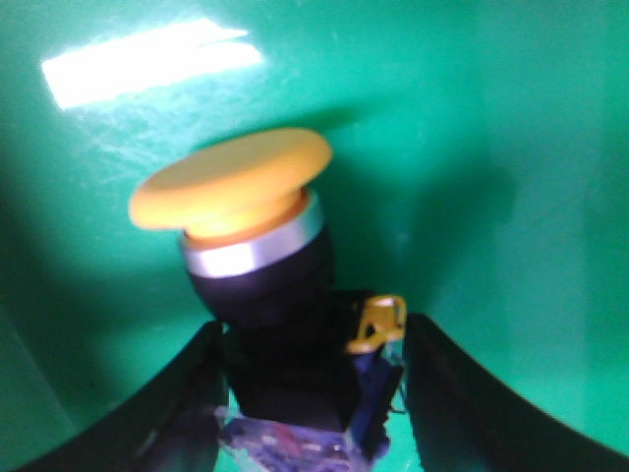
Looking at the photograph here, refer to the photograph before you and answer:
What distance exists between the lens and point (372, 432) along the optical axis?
103 mm

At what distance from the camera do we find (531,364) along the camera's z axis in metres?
0.138

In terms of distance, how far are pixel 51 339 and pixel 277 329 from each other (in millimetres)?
75

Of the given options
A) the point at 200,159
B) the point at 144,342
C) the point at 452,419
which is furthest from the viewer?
the point at 144,342

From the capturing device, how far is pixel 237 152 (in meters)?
0.098

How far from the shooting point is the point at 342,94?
108mm

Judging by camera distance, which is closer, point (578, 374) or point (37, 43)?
point (37, 43)

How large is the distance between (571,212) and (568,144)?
0.018 m

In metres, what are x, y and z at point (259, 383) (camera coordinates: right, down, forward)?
(-0.011, 0.033, 0.099)

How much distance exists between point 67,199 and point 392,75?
0.268ft

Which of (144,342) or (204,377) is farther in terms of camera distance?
(144,342)

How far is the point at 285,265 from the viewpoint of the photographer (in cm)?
9.1

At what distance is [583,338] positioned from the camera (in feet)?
0.443

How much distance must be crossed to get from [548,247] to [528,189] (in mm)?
17

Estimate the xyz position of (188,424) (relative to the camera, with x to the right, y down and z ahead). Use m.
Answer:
(-0.019, 0.030, 0.074)

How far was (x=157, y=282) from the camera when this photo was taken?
4.99 inches

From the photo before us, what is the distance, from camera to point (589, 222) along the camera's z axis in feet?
0.398

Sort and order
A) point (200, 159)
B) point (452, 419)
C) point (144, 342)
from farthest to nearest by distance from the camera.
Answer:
point (144, 342), point (200, 159), point (452, 419)

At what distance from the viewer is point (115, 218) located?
120mm

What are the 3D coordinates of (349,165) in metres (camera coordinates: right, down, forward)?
(0.009, -0.014, 0.115)

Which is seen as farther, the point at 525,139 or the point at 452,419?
the point at 525,139

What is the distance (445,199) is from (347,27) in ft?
0.151

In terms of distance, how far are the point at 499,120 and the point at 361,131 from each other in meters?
0.032
